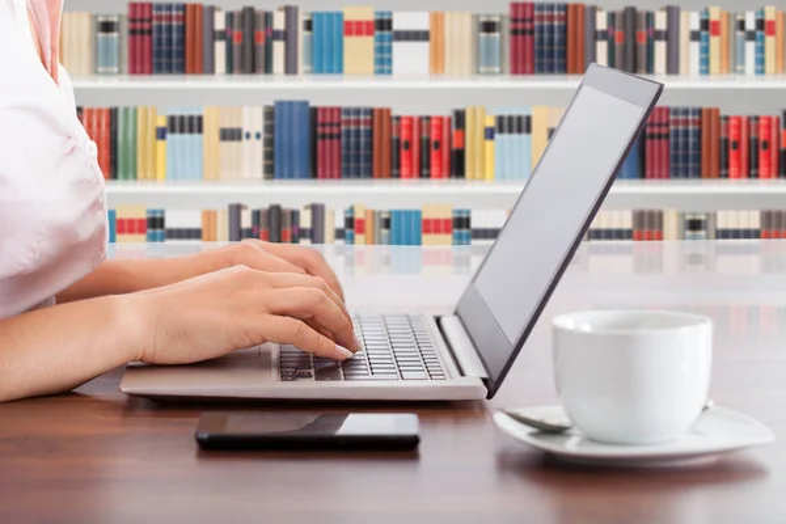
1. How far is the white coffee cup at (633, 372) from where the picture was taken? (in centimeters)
It's 93.2cm away.
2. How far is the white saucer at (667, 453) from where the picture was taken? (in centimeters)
It's 93.6cm away.
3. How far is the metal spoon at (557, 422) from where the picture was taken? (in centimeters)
It's 100.1cm away.
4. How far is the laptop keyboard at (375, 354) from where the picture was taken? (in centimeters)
It's 125.8cm away.
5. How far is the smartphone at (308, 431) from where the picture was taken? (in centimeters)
It's 100.5cm away.
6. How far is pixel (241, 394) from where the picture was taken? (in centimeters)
It's 110.7cm away.
